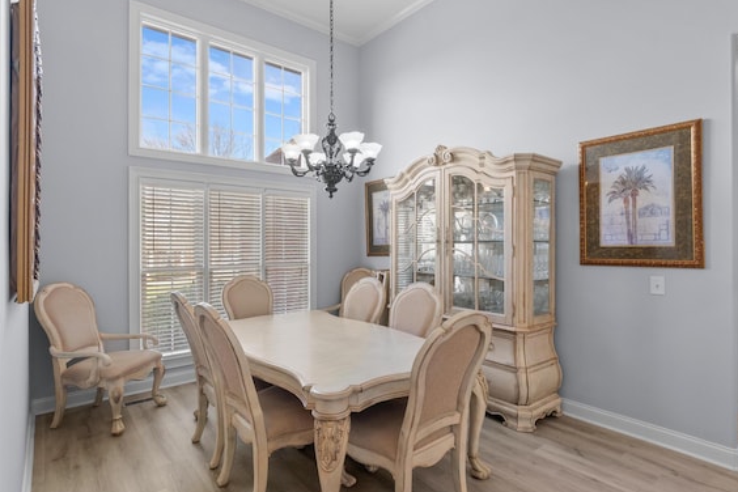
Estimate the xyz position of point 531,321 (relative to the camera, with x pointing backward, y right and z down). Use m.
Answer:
(-3.06, 1.22, 0.57)

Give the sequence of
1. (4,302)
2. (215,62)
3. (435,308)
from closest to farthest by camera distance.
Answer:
(4,302) → (435,308) → (215,62)

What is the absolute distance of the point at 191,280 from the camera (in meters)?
4.08

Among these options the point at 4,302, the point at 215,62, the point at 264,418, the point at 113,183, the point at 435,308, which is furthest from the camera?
the point at 215,62

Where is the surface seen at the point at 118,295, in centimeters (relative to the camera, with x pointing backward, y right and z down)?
(-367, -225, 44)

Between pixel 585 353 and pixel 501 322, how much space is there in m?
0.70

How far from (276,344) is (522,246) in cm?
189

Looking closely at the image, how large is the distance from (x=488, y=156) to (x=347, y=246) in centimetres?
252

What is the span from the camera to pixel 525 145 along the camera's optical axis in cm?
354

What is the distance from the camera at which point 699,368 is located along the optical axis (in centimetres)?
260

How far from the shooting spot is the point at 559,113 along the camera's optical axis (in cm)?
331

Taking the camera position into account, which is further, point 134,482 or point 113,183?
point 113,183

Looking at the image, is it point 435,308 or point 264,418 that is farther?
point 435,308

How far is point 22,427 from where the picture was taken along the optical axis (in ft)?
7.57

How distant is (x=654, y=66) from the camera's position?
2.77 metres

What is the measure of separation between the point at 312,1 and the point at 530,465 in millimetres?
4794

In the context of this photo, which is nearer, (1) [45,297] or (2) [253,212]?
(1) [45,297]

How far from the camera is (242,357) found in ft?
6.20

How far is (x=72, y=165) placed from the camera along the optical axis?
11.3ft

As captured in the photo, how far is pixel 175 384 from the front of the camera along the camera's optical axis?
3959mm

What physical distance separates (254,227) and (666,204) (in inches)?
145

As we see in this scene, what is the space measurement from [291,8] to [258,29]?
45 cm

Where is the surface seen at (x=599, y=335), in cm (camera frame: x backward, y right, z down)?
(-306, 174, 67)
